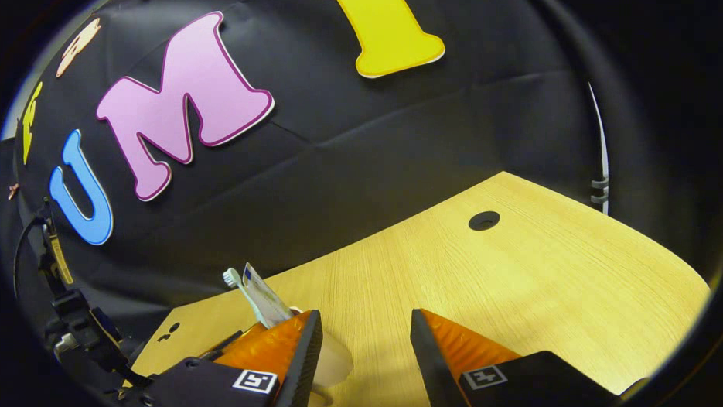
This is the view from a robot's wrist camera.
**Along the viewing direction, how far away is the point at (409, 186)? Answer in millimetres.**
485 millimetres

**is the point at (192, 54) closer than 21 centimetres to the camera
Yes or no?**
no

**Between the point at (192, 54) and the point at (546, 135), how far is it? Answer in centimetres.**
75.8 centimetres

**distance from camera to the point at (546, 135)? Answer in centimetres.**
44.2 centimetres

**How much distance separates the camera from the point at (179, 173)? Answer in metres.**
0.382 metres

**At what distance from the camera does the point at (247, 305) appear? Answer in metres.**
0.488 metres

